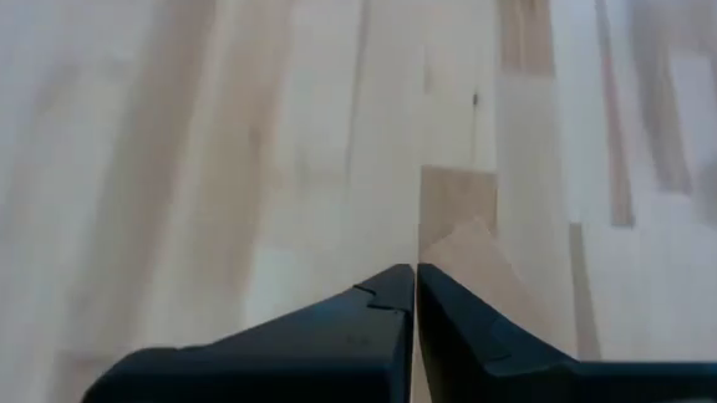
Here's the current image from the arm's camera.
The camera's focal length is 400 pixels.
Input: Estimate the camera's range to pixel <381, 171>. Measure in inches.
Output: 9
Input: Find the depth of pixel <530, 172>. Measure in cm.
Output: 24
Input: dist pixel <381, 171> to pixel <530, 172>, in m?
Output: 0.09
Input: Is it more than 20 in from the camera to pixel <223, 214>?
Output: no
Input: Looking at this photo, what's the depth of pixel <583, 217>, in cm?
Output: 23
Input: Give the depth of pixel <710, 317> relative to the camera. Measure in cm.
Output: 22
